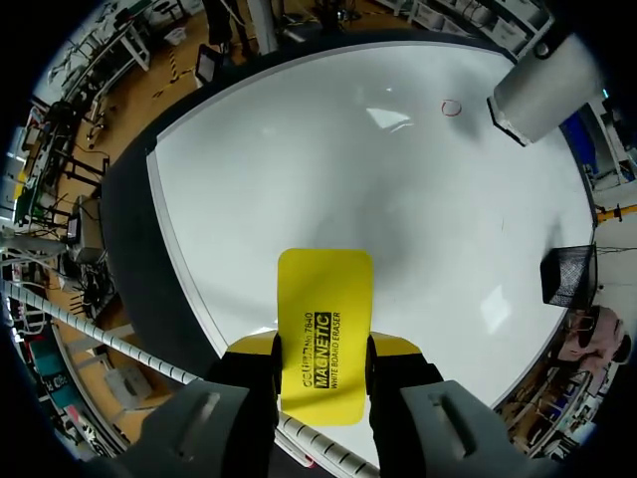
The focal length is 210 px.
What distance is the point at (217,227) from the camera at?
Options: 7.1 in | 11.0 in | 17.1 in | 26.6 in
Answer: 7.1 in
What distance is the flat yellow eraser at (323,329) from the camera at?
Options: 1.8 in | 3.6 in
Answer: 3.6 in
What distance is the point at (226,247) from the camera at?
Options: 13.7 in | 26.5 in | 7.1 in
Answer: 7.1 in
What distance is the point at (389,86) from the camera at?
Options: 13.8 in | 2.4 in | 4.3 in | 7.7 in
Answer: 7.7 in
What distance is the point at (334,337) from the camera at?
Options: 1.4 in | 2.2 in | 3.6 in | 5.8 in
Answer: 3.6 in
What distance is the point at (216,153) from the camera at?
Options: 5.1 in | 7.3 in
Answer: 7.3 in
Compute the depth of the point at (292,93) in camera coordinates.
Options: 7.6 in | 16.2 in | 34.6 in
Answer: 7.6 in
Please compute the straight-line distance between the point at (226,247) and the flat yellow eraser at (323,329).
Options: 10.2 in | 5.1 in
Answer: 5.1 in
